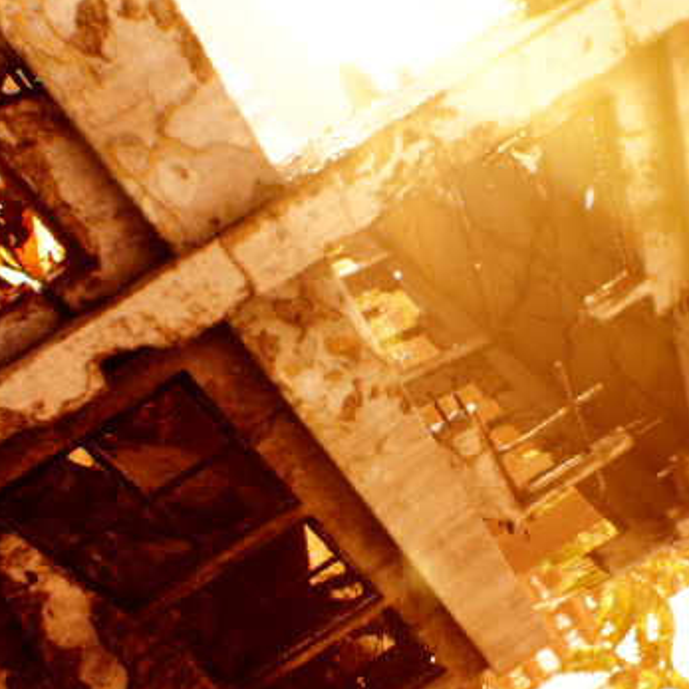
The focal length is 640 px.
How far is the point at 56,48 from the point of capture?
3053 millimetres

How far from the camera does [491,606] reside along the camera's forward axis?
18.1ft

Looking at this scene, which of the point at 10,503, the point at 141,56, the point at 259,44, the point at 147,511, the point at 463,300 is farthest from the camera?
the point at 259,44

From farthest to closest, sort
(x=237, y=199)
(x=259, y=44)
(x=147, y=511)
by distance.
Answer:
(x=259, y=44), (x=147, y=511), (x=237, y=199)

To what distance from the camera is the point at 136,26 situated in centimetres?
310

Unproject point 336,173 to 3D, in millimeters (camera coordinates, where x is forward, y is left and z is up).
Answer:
(3512, 22, 864)

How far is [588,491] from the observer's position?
7.75m

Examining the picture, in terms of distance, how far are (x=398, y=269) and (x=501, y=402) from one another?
5.66 meters

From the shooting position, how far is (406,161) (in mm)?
3589

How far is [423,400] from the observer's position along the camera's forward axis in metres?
10.9

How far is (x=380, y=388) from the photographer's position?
4208 millimetres

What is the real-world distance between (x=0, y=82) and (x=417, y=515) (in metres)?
3.59

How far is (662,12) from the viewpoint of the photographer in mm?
3668

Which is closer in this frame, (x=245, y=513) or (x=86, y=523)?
(x=86, y=523)

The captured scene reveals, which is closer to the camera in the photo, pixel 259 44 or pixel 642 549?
pixel 642 549

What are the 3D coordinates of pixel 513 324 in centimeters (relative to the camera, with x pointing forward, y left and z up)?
(989, -267, 27)

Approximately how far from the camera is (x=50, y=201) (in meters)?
3.36

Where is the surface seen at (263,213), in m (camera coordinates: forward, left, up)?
(3.48, 0.40, 0.65)

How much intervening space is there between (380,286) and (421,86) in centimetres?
1099

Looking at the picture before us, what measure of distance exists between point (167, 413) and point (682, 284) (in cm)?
682

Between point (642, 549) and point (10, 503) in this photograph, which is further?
point (642, 549)

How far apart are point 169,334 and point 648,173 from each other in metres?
3.24

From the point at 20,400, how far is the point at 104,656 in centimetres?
171
